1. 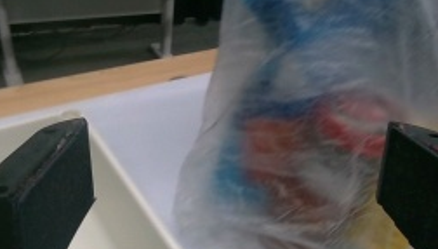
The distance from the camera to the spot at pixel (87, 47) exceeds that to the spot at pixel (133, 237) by 1689mm.
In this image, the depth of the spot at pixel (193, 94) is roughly 503mm.
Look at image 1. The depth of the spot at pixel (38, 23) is 1688mm.
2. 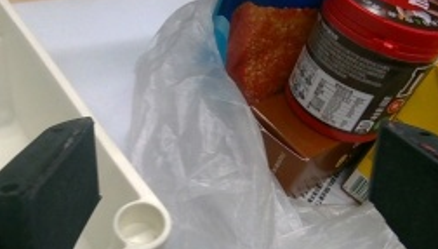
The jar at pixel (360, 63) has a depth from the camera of 187mm.
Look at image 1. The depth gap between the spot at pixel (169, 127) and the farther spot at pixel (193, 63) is 167mm.
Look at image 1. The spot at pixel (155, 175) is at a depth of 374mm.
